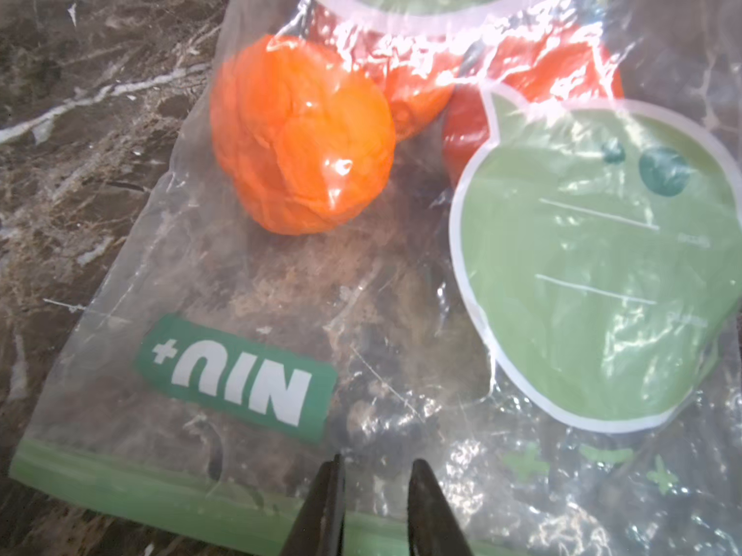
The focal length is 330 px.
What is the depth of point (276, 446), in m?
0.125
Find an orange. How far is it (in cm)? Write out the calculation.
Location: (301, 115)
Edge pixels: (227, 173), (378, 88)
Size in the image = sqrt((378 - 227)**2 + (173 - 88)**2) = 173 px
True size ~ 6.0 cm
Depth = focal length * true size / size in the image = 330 * 6.0 / 173 = 11.4 cm
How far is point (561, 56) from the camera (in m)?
0.120
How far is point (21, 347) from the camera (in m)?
0.125
